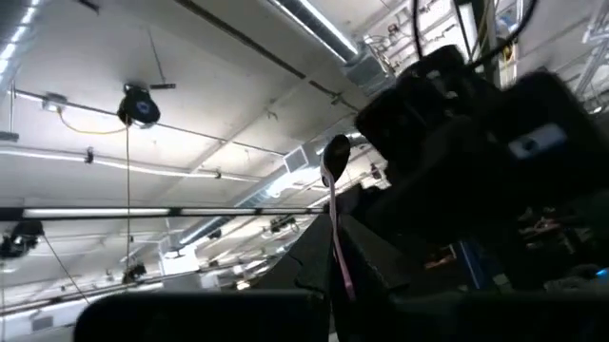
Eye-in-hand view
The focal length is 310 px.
Q: Pick the nearer of the spot at x=223, y=142 and the spot at x=191, y=99.
A: The spot at x=191, y=99
Q: What distance is the spot at x=50, y=193 from the camera at? [meters]
A: 3.02 meters
Q: Which is at less depth: the spot at x=239, y=199 or the spot at x=165, y=129?
A: The spot at x=165, y=129
Q: Depth to the spot at x=112, y=145, please. [meters]
A: 2.75 meters
Q: Tell me the distance between the spot at x=191, y=99 and the spot at x=223, y=142. [meters]
A: 0.74 meters
